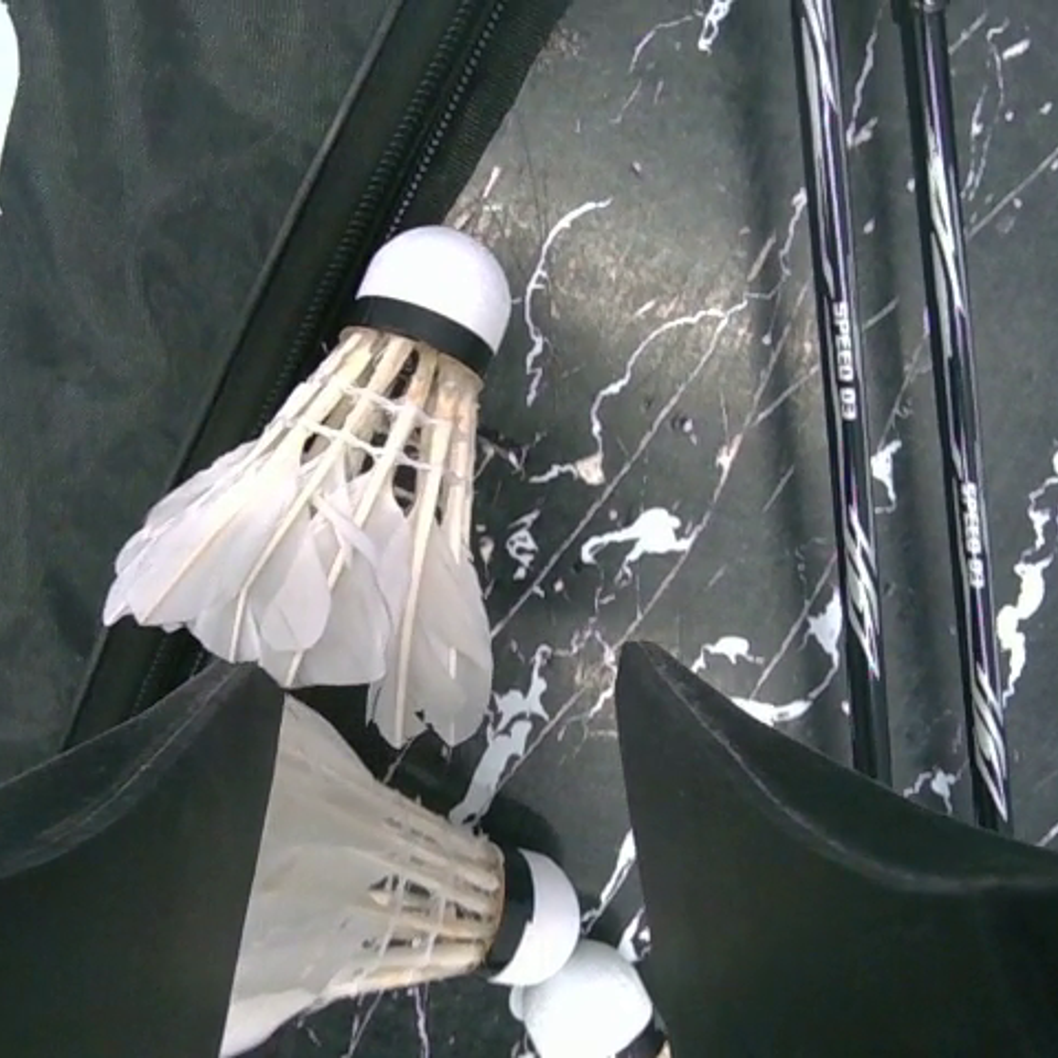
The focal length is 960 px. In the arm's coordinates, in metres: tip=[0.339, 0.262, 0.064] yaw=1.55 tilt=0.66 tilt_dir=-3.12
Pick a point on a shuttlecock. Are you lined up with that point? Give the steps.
Shuttlecock: at (296, 556)
Where the gripper would land if it went straight down: (449, 653)
Offset right in the image ≈ -0.023 m
Offset up in the image ≈ 0.017 m
Image right, in the arm's axes = (cos(yaw), sin(yaw)) = (cos(1.55), sin(1.55)) = (0.021, 1.000)
Image up, in the arm's axes = (-sin(yaw), cos(yaw)) = (-1.000, 0.021)
Move = offset right × image right + offset up × image up = -0.023 × (0.021, 1.000) + 0.017 × (-1.000, 0.021) = (-0.017, -0.023) m
New position = tip + move = (0.339, 0.262) + (-0.017, -0.023) = (0.322, 0.239) m
Distance to move = √((-0.017)² + (-0.023)²) = 0.029 m
Lined up (within 0.02 m)? 0.029 ≥ 0.02, so no
